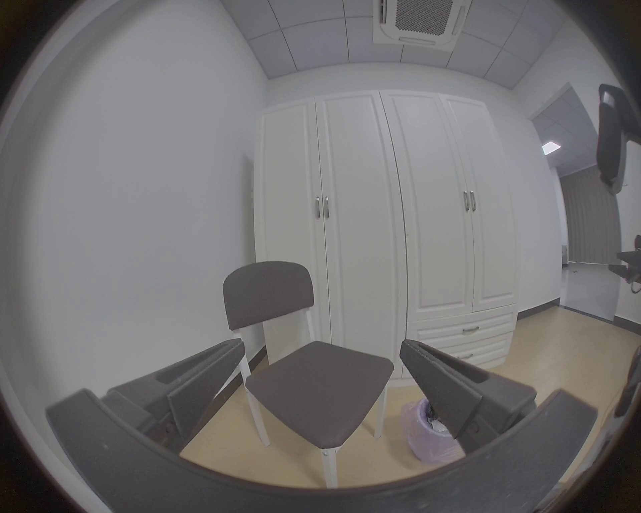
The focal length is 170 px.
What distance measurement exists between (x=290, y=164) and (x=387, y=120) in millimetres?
606

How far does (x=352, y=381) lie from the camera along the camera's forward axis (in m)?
0.444

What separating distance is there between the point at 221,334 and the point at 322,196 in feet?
3.110

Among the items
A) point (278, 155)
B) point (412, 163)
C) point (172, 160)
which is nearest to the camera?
point (172, 160)

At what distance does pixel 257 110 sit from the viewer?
4.291 feet

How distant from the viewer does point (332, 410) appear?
337mm

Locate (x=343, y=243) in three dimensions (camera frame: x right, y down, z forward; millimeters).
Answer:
(112, -69, 845)

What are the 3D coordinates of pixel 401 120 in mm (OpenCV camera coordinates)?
(451, -767, 750)

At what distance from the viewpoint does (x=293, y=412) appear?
0.335 metres

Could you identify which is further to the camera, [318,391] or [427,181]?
[427,181]

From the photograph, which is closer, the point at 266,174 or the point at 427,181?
the point at 427,181

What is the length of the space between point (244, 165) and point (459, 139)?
4.808 ft

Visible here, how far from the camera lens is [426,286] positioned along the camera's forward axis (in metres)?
0.782

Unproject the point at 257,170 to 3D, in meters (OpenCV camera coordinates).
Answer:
(-0.363, -0.505, 0.910)

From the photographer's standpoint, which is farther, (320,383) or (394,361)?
(394,361)

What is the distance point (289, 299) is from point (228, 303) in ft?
0.786

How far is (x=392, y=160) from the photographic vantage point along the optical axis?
30.65 inches

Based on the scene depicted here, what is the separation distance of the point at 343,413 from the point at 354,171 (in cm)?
96.0

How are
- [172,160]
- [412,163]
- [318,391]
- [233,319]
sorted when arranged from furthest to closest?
[412,163], [172,160], [233,319], [318,391]

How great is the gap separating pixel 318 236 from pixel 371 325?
20.88 inches

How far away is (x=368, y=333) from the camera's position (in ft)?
2.765

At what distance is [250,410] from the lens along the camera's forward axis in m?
0.708

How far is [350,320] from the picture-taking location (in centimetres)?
85.6
